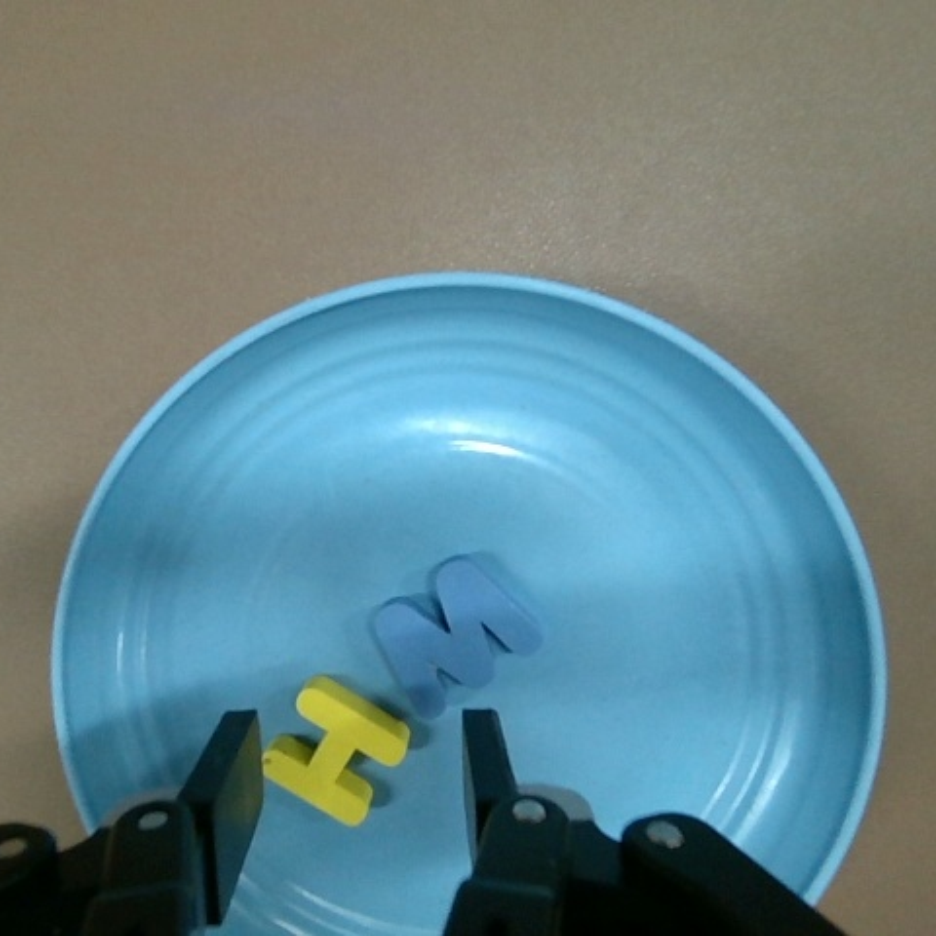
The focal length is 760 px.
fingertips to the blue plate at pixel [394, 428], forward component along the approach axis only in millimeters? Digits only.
34
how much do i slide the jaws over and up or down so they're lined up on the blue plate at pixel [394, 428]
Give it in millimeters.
right by 7, up by 67
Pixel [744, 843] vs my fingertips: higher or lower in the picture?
lower
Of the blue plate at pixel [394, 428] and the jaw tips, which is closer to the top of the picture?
the blue plate at pixel [394, 428]
